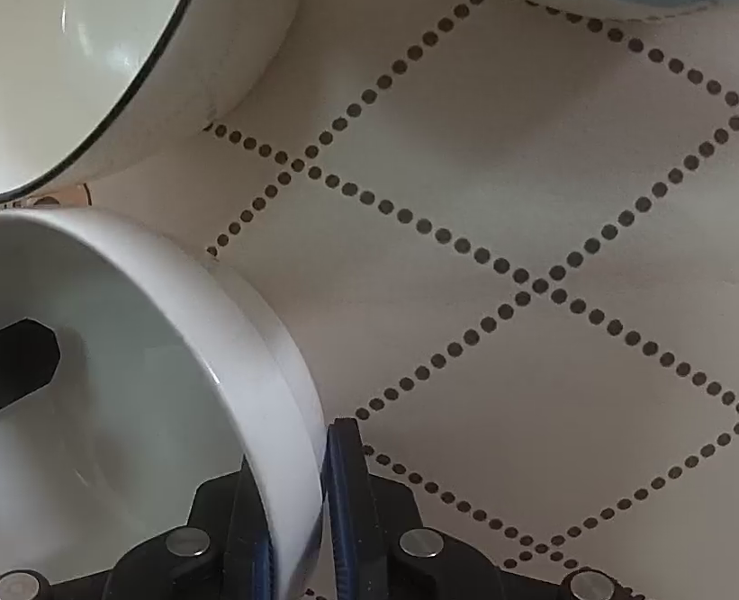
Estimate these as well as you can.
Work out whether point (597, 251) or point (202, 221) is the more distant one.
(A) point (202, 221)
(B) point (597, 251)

(A)

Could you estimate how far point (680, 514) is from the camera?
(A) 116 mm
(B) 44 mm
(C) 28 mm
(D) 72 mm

(A)

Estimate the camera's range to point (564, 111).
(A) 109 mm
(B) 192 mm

(A)

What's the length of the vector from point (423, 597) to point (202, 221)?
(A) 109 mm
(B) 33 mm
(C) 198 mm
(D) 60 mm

(A)

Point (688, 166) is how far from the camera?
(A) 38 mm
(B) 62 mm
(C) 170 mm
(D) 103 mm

(D)

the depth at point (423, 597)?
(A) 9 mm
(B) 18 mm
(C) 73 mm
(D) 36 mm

(C)

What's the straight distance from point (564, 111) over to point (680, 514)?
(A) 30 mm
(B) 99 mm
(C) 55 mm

(B)

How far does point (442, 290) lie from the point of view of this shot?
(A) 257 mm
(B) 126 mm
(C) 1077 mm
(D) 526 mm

(B)

